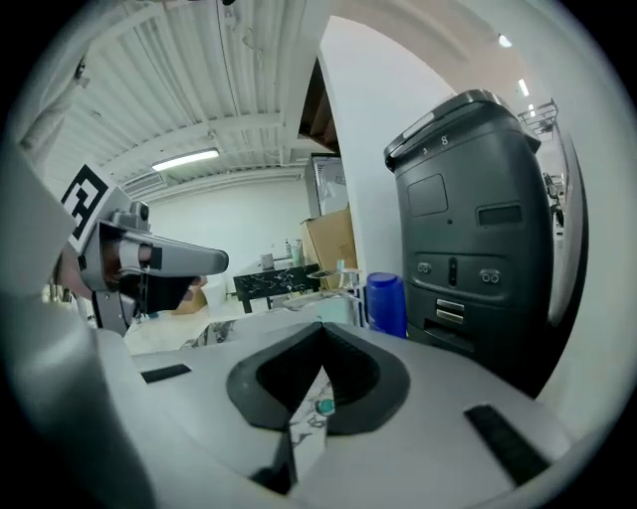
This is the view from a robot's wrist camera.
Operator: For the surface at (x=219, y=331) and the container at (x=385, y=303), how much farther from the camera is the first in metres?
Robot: 0.21 metres
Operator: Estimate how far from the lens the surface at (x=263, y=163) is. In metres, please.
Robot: 2.92 metres
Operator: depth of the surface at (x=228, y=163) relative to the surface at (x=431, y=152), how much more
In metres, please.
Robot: 2.21 metres
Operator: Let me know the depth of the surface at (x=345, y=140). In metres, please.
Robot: 0.71 metres
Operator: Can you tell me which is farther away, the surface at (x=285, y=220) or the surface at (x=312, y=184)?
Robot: the surface at (x=285, y=220)
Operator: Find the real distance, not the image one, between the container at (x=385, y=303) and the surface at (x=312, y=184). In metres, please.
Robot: 1.80 metres
